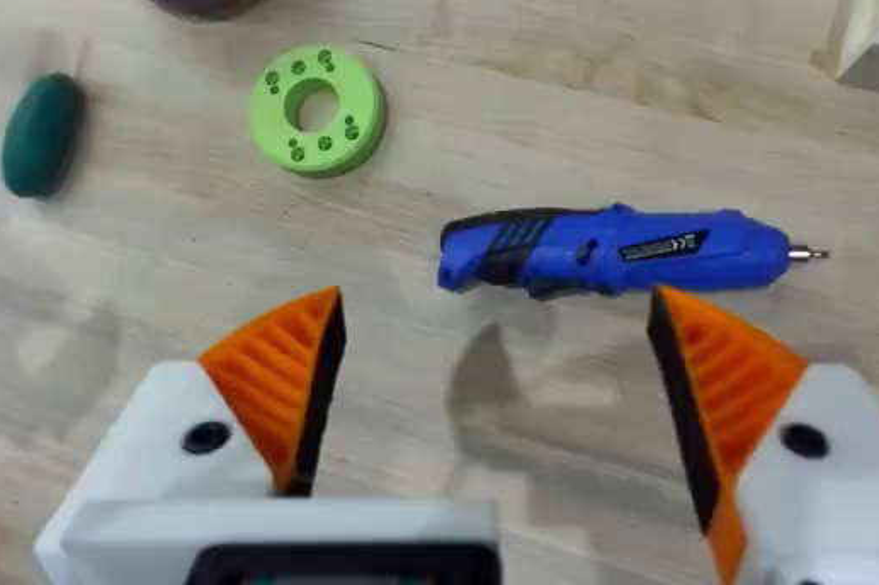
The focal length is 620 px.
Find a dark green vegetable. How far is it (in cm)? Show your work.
Position in the image: (48, 116)
Endpoints: (25, 196), (57, 74)
Span in the image = √((57 − 25)² + (196 − 74)²) = 126 px
Physical span ≈ 8.7 cm
Distance from the camera = focal length × physical span / span in the image = 620 × 8.7 / 126 = 42.8 cm
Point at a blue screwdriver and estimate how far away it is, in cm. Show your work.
Position in the image: (555, 252)
Endpoints: (443, 258), (791, 241)
Span in the image = √((791 − 443)² + (258 − 241)²) = 348 px
Physical span ≈ 19.8 cm
Distance from the camera = focal length × physical span / span in the image = 620 × 19.8 / 348 = 35.3 cm
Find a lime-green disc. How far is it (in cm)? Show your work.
Position in the image: (313, 68)
Endpoints: (250, 111), (385, 111)
Span in the image = 385 − 250 = 135 px
Physical span ≈ 9.0 cm
Distance from the camera = focal length × physical span / span in the image = 620 × 9.0 / 135 = 41.3 cm
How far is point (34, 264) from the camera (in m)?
0.438
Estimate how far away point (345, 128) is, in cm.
40.5
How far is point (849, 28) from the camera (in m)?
0.399
